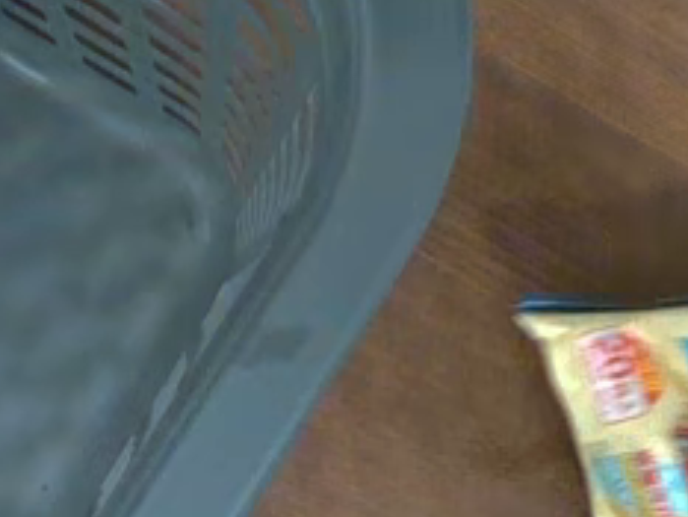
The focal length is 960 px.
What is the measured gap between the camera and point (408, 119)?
6.15 inches

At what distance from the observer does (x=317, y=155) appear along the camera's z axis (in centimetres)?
16.5

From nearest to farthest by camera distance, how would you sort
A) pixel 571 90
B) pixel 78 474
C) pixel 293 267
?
pixel 293 267
pixel 78 474
pixel 571 90

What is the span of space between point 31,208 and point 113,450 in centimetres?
10.7

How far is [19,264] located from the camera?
0.42 metres

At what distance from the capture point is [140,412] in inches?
16.22

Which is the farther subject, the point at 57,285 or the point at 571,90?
the point at 571,90

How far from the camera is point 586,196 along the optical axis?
1.489 ft

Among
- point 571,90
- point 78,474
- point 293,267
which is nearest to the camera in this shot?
point 293,267

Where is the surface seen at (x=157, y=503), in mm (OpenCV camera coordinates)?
(-28, 38, 152)

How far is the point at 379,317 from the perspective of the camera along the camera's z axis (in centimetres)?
44.4

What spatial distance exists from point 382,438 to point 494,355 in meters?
0.06

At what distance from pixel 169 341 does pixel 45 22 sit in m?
0.14

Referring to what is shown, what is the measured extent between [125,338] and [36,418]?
4.7 cm

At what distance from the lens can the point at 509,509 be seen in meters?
0.44

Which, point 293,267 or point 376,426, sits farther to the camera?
point 376,426

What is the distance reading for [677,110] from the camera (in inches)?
18.12

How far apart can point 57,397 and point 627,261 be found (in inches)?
10.35

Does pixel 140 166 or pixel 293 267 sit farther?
pixel 140 166

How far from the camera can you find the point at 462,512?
0.44 m

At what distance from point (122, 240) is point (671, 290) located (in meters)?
0.26

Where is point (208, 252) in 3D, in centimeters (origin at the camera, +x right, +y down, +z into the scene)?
(-5.6, -0.2, 41.9)

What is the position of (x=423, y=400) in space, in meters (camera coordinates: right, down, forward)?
(0.038, 0.065, 0.441)
